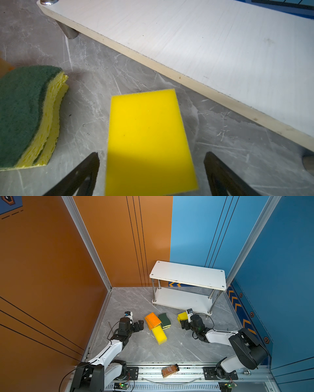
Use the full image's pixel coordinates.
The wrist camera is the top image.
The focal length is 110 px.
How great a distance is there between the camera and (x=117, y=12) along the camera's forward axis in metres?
0.182

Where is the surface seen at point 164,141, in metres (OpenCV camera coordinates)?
(0.010, 0.039, 0.098)

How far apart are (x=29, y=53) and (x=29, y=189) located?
242mm

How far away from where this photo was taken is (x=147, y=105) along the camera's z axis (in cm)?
11.3

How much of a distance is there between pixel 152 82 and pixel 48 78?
0.142 metres

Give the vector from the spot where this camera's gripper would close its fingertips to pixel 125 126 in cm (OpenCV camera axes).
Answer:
(-2.5, -2.2, 1.0)

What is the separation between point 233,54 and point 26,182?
285 millimetres

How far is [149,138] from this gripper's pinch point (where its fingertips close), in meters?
0.015

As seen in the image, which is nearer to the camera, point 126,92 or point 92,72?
point 126,92

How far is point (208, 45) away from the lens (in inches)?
5.59

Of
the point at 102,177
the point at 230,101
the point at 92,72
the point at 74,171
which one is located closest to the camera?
the point at 74,171

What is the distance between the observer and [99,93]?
0.186 metres

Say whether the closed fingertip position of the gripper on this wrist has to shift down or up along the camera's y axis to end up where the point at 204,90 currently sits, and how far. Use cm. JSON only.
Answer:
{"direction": "up", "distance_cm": 5.5}

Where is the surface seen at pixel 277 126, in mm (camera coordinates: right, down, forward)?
(113, 27, 100)

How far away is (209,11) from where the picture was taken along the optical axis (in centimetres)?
18.2

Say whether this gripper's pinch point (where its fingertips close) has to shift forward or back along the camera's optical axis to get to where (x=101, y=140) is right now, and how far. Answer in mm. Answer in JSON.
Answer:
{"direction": "forward", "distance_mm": 57}

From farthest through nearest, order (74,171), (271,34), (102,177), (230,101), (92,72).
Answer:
(92,72) > (271,34) > (102,177) > (230,101) > (74,171)

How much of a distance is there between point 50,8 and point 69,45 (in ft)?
0.219

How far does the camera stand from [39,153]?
0.401 feet

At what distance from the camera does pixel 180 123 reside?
105 mm

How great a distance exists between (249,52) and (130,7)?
19.0 centimetres

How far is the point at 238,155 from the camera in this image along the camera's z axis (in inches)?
5.58

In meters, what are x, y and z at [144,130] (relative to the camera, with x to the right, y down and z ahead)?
(-0.008, 0.031, 0.102)

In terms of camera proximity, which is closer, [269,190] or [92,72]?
[269,190]

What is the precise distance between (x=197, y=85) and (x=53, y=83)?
7.27 inches

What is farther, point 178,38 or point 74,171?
point 178,38

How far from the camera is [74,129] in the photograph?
0.520 feet
